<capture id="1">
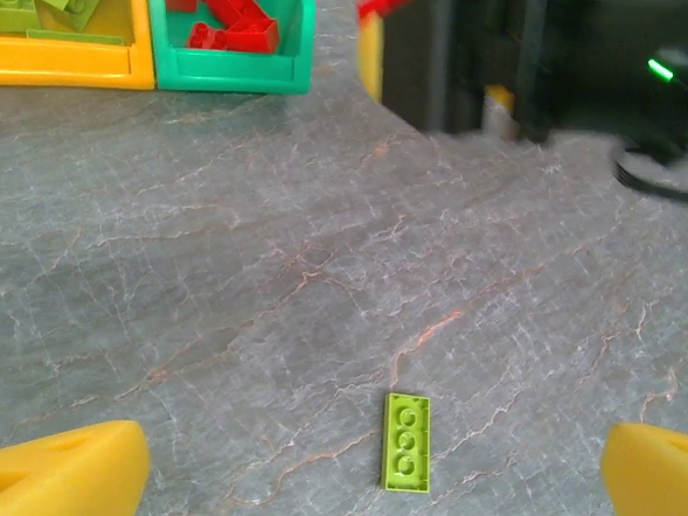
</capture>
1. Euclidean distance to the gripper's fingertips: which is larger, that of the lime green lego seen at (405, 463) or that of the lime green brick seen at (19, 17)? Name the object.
the lime green brick
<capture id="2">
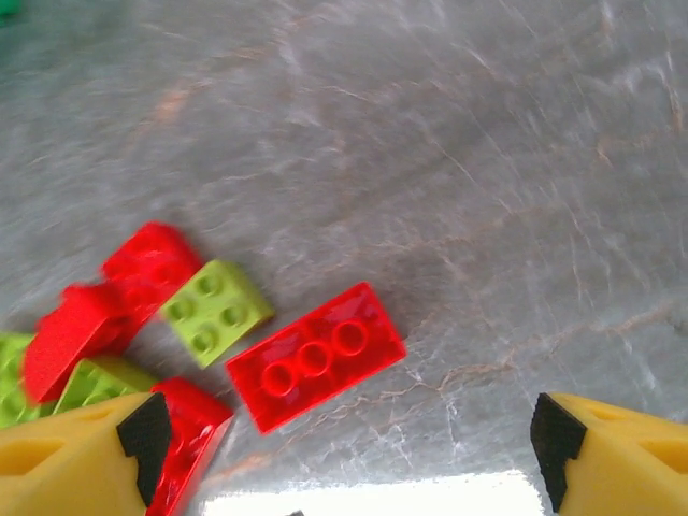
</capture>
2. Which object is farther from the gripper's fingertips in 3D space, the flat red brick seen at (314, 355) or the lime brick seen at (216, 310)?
the lime brick
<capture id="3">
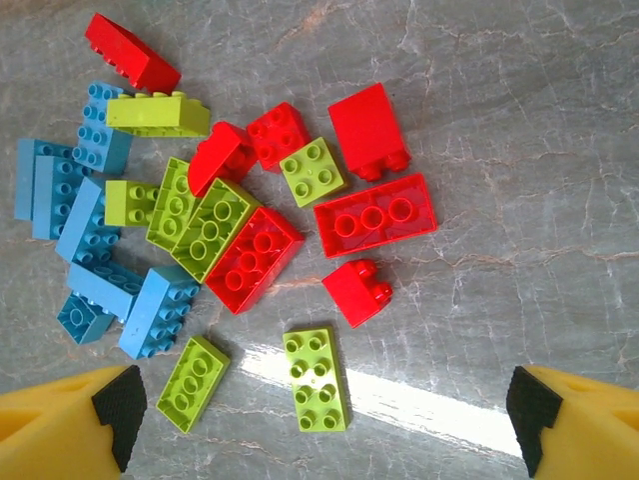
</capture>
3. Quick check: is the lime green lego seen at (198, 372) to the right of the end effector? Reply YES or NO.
NO
